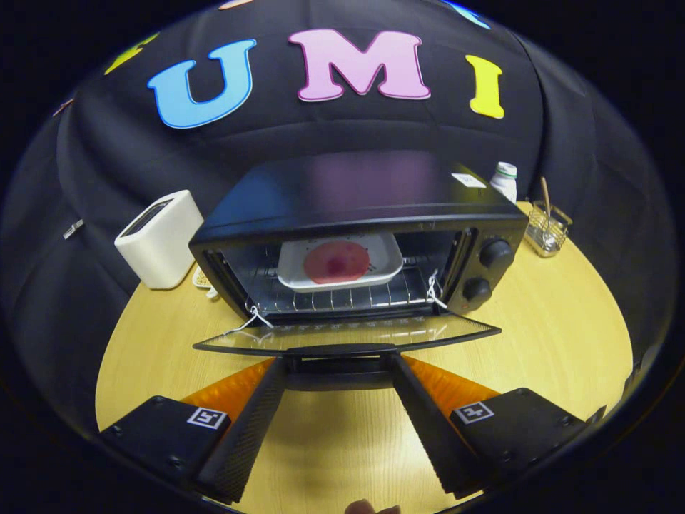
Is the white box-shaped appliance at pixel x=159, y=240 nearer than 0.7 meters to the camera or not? yep
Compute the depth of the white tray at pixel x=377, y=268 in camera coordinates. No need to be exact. Roughly 26 centimeters.
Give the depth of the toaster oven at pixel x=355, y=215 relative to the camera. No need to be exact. Somewhere near 17 centimeters.
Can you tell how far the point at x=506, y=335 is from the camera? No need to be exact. That's 25 centimeters.
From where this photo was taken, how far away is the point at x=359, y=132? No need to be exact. I'd say 56 centimeters.
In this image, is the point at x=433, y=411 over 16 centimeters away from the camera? nope
